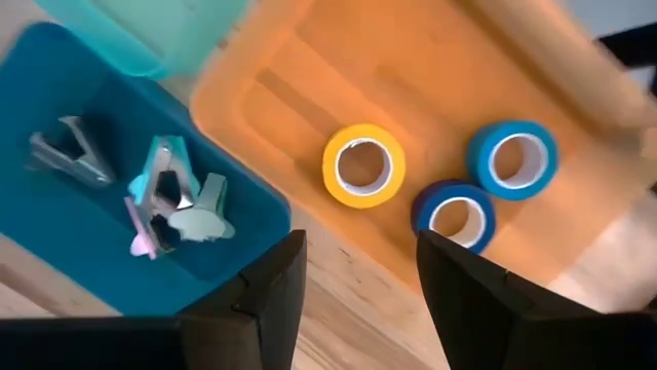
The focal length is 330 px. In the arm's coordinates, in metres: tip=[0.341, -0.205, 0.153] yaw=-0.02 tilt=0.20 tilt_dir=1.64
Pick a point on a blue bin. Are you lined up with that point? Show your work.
Blue bin: pixel (65, 219)
Going straight down, the gripper lands at: (351, 175)
Error right in the picture: about -0.207 m
Error up in the picture: about -0.028 m
Picture right, in the arm's axes = (cos(yaw), sin(yaw)) = (cos(-0.02), sin(-0.02)) = (1.000, -0.020)
Picture up, in the arm's axes = (-sin(yaw), cos(yaw)) = (0.020, 1.000)
Move = error right * picture right + error up * picture up = -0.207 * (1.000, -0.020) + (-0.028) * (0.020, 1.000) = (-0.208, -0.024) m
Target = tip + move = (0.341, -0.205) + (-0.208, -0.024) = (0.133, -0.229) m
Distance to move = sqrt((-0.208)^2 + (-0.024)^2) = 0.209 m
Lined up (within 0.02 m)? 0.209 >= 0.02, so no
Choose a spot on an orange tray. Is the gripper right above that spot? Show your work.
Orange tray: pixel (330, 65)
Going straight down, the gripper lands at: (351, 175)
Error right in the picture: about -0.018 m
Error up in the picture: about 0.085 m
Picture right, in the arm's axes = (cos(yaw), sin(yaw)) = (cos(-0.02), sin(-0.02)) = (1.000, -0.020)
Picture up, in the arm's axes = (-sin(yaw), cos(yaw)) = (0.020, 1.000)
Move = error right * picture right + error up * picture up = -0.018 * (1.000, -0.020) + 0.085 * (0.020, 1.000) = (-0.016, 0.085) m
Target = tip + move = (0.341, -0.205) + (-0.016, 0.085) = (0.325, -0.120) m
Distance to move = sqrt((-0.016)^2 + 0.085^2) = 0.086 m
Lined up (within 0.02 m)? 0.086 >= 0.02, so no
